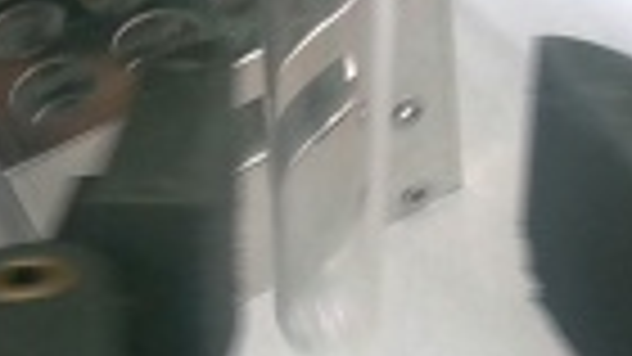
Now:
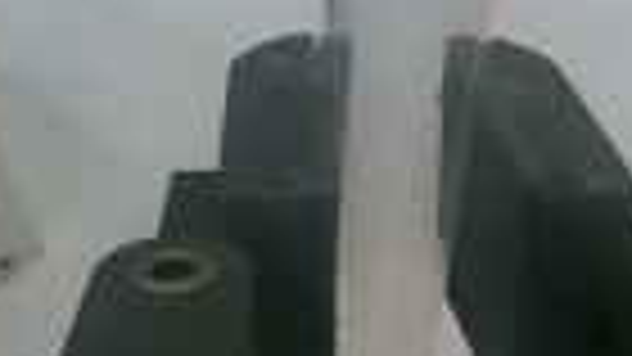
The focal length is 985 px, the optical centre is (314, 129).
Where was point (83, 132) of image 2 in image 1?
[508, 43]
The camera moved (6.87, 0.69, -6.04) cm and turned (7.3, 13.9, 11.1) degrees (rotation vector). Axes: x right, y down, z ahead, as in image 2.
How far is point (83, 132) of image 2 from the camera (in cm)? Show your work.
Match in image 1: (508, 43)
Lens distortion: small
Corrected for the turn = (508, 43) rotated by (-7.3, -13.9, -11.1) degrees = (260, 157)
Disparity in x = 260 − 83 = 177 px
Pixels from centre = 260 − 314 = -54 px
Depth = (focal length × move right − pixels from centre × move ahead) / disparity = (985 × 6.87 − (-54) × (-6.04)) / 177 = (6766.95 − 326.16) / 177 = 6440.79 / 177 = 36.4 cm
